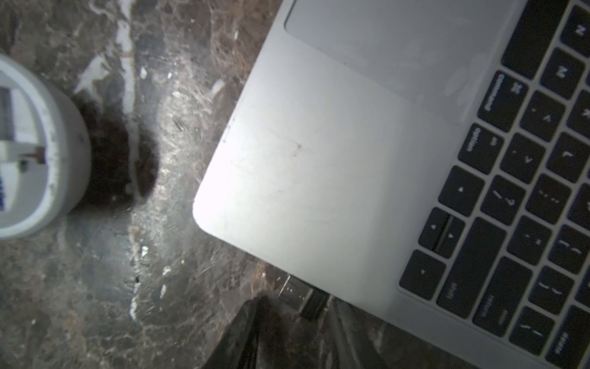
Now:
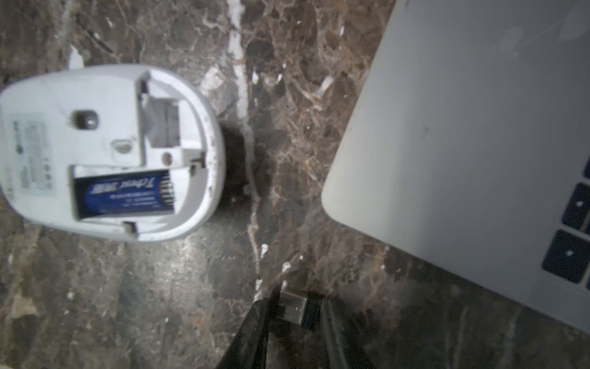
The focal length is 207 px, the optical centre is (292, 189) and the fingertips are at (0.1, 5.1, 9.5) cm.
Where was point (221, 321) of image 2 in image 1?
[95, 324]
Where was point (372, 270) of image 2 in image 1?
[253, 277]
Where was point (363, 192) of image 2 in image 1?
[237, 202]
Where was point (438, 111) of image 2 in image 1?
[313, 128]
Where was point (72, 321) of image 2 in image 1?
out of view
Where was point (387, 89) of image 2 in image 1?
[267, 100]
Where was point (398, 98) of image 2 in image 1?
[278, 111]
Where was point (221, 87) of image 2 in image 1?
[107, 78]
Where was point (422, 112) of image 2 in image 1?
[299, 127]
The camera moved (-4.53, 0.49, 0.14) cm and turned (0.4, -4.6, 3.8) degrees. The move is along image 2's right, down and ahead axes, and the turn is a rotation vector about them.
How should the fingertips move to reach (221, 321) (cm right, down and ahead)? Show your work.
Same point in image 1: (95, 324)
Lens distortion: small
Corrected for the turn = (95, 324) rotated by (-0.4, 4.6, -3.8) degrees = (132, 328)
Shift in x = 132 - 221 = -89 px
Pixels from centre = 132 - 292 = -160 px
Depth = (focal length * move right - pixels from centre * move ahead) / shift = (207 * (-4.53) - (-160) * 0.14) / (-89) = (-937.71 - (-22.4)) / (-89) = -915.31 / (-89) = 10.3 cm
Right of the camera ~ -3.5 cm
Down from the camera ~ 6.1 cm
Offset = (right, down, depth) - fingertips = (-3.5, 6.1, 10.3) - (0.1, 5.1, 9.5) = (-3.6, 1.0, 0.8) cm
Is that point where the fingertips would close? maybe
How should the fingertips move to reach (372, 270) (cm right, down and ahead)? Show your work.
Same point in image 1: (253, 277)
Lens distortion: small
Corrected for the turn = (253, 277) rotated by (-0.4, 4.6, -3.8) degrees = (276, 280)
Shift in x = 276 - 372 = -96 px
Pixels from centre = 276 - 292 = -16 px
Depth = (focal length * move right - pixels from centre * move ahead) / shift = (207 * (-4.53) - (-16) * 0.14) / (-96) = (-937.71 - (-2.24)) / (-96) = -935.47 / (-96) = 9.7 cm
Right of the camera ~ 3.8 cm
Down from the camera ~ 3.5 cm
Offset = (right, down, depth) - fingertips = (3.8, 3.5, 9.7) - (0.1, 5.1, 9.5) = (3.7, -1.6, 0.2) cm
Is that point where the fingertips would close? maybe
